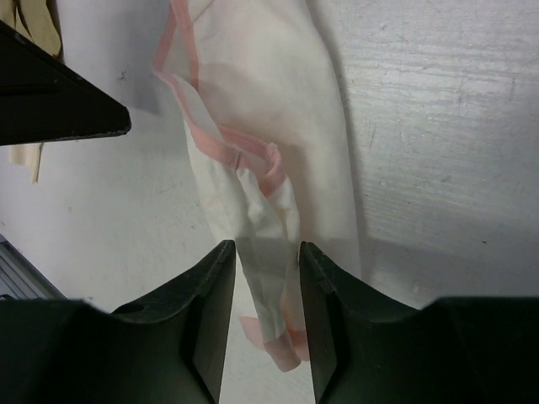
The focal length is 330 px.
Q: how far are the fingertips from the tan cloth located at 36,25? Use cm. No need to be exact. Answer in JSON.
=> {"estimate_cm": 34}
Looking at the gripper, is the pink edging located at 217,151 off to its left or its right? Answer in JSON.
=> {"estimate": "left"}
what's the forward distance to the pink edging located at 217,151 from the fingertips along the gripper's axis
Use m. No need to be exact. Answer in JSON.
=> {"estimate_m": 0.03}
